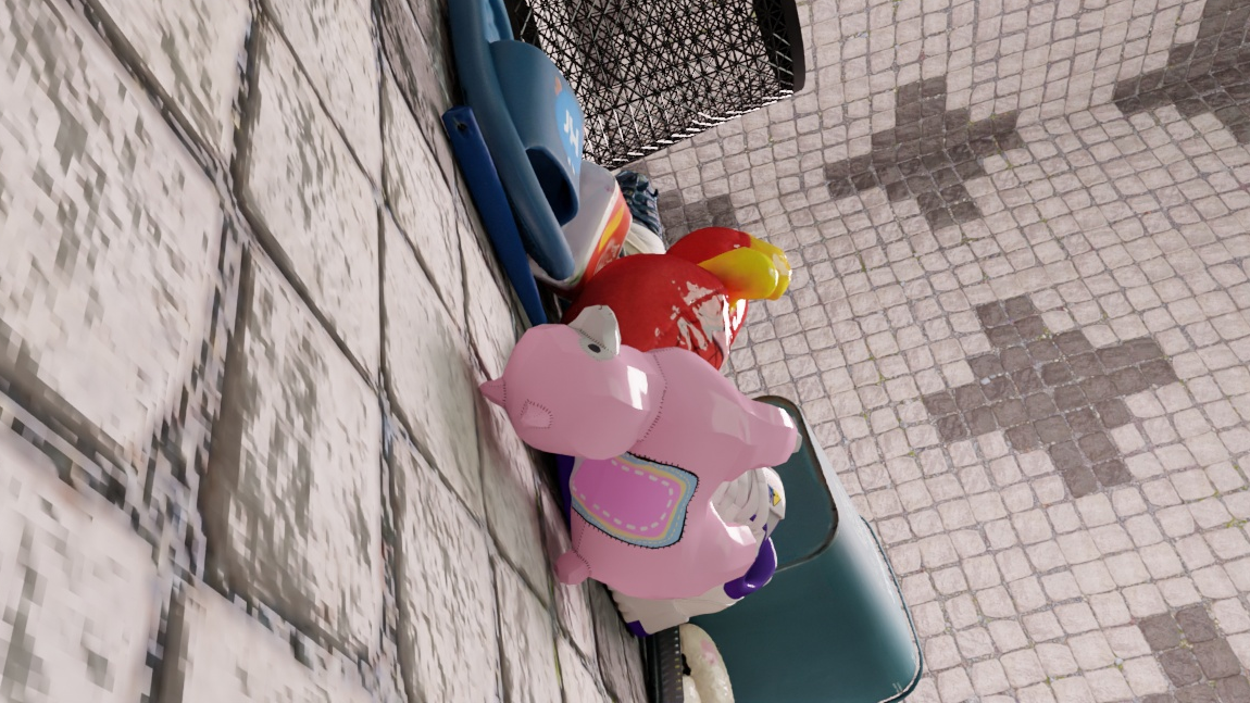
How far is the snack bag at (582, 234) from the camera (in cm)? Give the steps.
Edge pixels: (615, 177), (556, 291)
Actual span ≈ 8.3 cm
Span in the image = √((615 − 556)² + (291 − 177)²) = 128 px
Focal length ≈ 1000 px
Distance from the camera = focal length × actual span ÷ span in the image = 1000 × 8.3 ÷ 128 = 64.8 cm
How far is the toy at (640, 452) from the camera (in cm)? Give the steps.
Edge pixels: (518, 435), (800, 435)
Actual span ≈ 12.2 cm
Span in the image = 800 − 518 = 282 px
Distance from the camera = focal length × actual span ÷ span in the image = 1000 × 12.2 ÷ 282 = 43.3 cm
